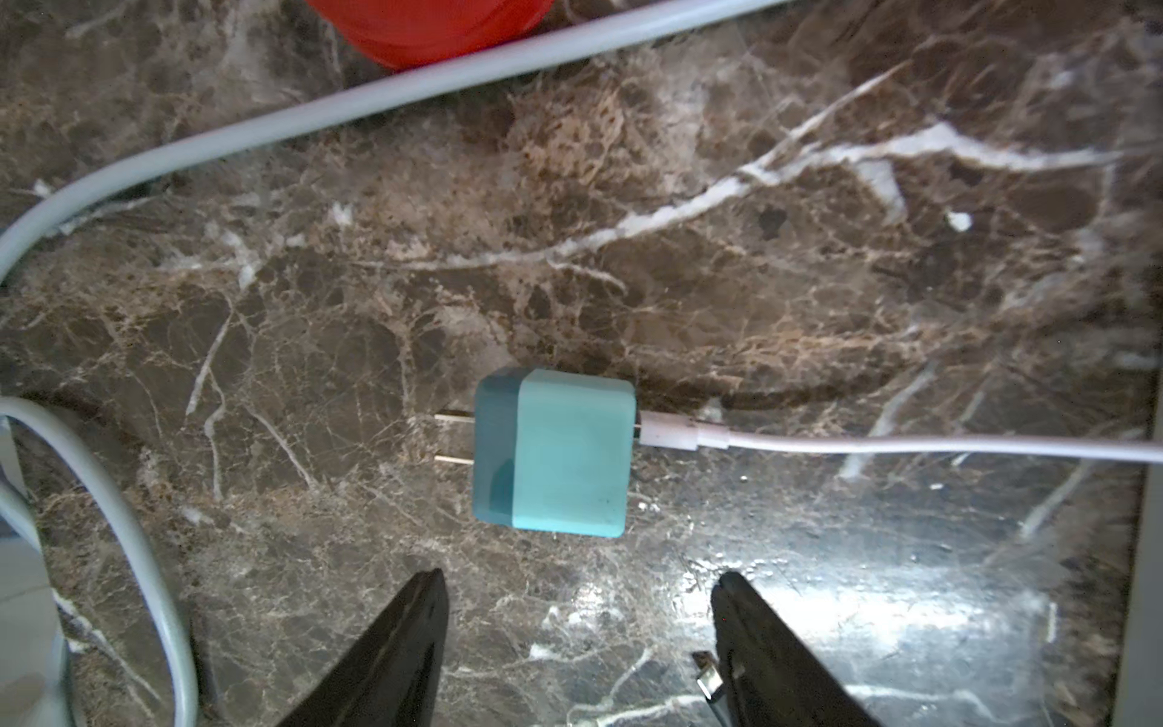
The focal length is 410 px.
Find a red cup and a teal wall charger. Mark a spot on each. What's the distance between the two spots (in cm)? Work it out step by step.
Red cup: pixel (406, 34), depth ≈ 11.2 cm
Teal wall charger: pixel (555, 422), depth ≈ 11.2 cm
Offset across the image ≈ 10.8 cm
Depth offset = 11.2 − 11.2 = 0.0 cm
Distance = √(offset across the image² + depth offset²) = √(10.8² + 0.0²) = 10.8 cm
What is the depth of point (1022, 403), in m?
0.117
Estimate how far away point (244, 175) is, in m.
0.143
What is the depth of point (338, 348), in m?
0.147
